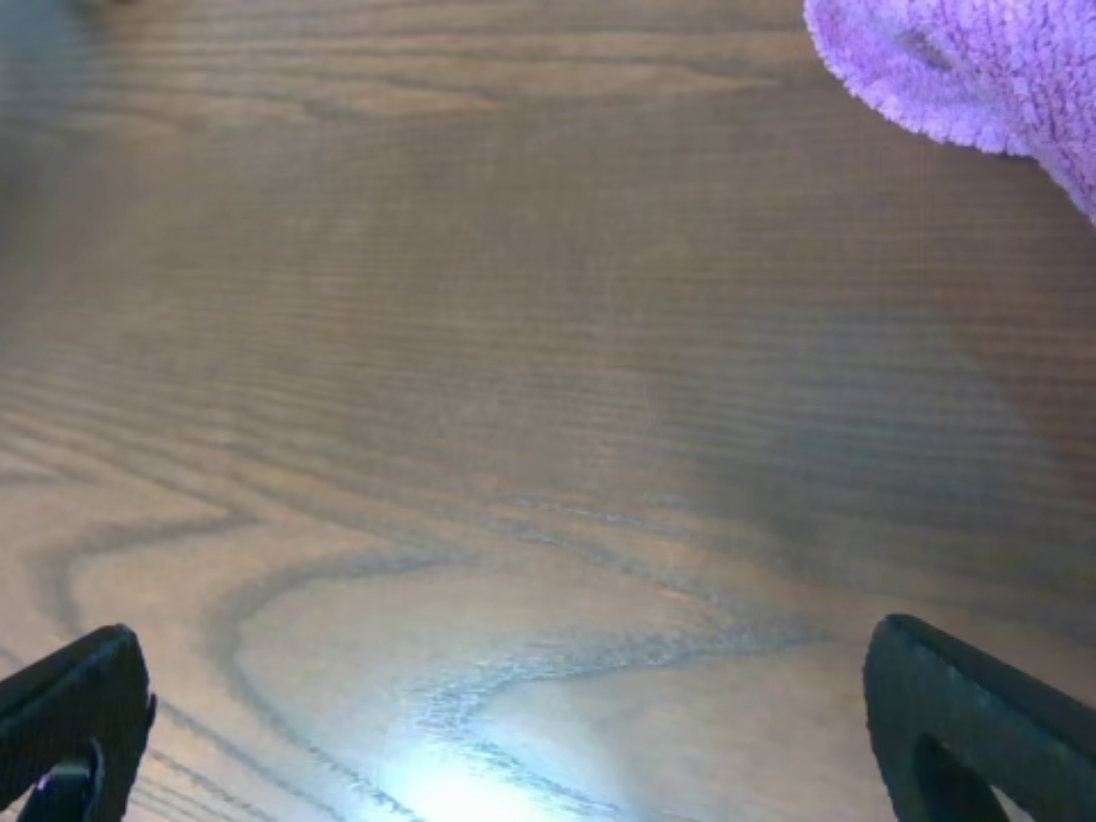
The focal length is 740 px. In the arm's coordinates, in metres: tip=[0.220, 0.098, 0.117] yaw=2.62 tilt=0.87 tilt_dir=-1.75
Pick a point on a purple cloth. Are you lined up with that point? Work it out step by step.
Purple cloth: at (1078, 83)
Spot straight below the gripper: (663, 689)
Offset right in the picture ≈ 0.107 m
Offset up in the picture ≈ 0.118 m
Picture right, in the arm's axes = (cos(yaw), sin(yaw)) = (cos(2.62), sin(2.62)) = (-0.867, 0.498)
Picture up, in the arm's axes = (-sin(yaw), cos(yaw)) = (-0.498, -0.867)
Move = offset right * picture right + offset up * picture up = 0.107 * (-0.867, 0.498) + 0.118 * (-0.498, -0.867) = (-0.152, -0.049) m
New position = tip + move = (0.220, 0.098) + (-0.152, -0.049) = (0.068, 0.049) m
Distance to move = sqrt((-0.152)^2 + (-0.049)^2) = 0.160 m
Lined up (within 0.02 m)? 0.160 >= 0.02, so no
